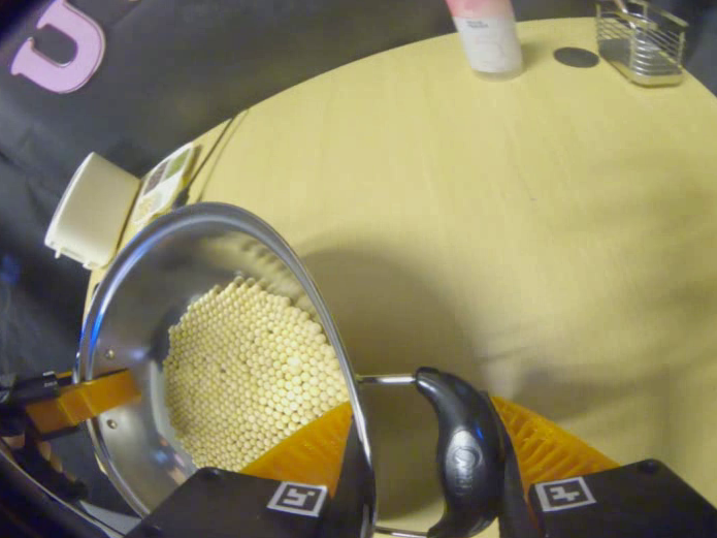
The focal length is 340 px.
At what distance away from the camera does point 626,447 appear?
12.8 centimetres

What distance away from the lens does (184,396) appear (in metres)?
0.223

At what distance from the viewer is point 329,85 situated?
0.419m

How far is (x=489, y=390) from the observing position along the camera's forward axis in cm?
18.9

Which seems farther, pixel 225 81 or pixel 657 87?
pixel 225 81

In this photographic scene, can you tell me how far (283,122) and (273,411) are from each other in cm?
41.5

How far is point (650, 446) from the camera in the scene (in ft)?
0.389

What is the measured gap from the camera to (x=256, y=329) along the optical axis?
21.3cm

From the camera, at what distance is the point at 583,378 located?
162mm

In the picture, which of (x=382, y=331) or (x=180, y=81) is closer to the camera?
(x=382, y=331)

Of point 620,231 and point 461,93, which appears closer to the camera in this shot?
point 620,231

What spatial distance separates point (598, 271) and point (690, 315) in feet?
0.265

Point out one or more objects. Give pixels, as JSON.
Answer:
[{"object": "pink label", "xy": [481, 8]}, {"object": "wire basket", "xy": [641, 39]}]

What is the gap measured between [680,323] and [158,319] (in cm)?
39.4

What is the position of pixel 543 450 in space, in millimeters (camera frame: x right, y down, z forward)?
(57, 69, 81)

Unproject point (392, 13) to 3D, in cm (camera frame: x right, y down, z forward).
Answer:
(2.2, -39.9, 32.8)

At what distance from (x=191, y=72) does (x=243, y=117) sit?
0.468ft

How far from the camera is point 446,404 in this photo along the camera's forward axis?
0.342 ft
